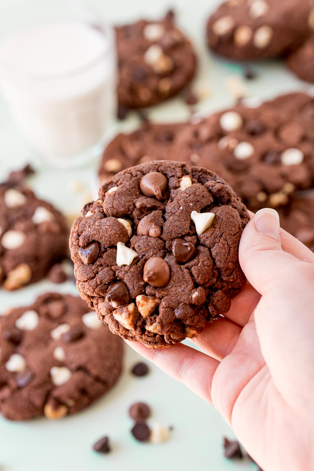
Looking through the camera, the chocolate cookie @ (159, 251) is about 0.338m away.
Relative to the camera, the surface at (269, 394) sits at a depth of 0.334m.
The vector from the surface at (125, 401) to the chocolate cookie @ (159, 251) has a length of 0.156m.
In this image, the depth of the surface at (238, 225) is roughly 0.340m.
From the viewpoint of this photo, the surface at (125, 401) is 0.452m away.
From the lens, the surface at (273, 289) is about 0.324m away.
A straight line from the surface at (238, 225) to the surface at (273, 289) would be 0.038m long.
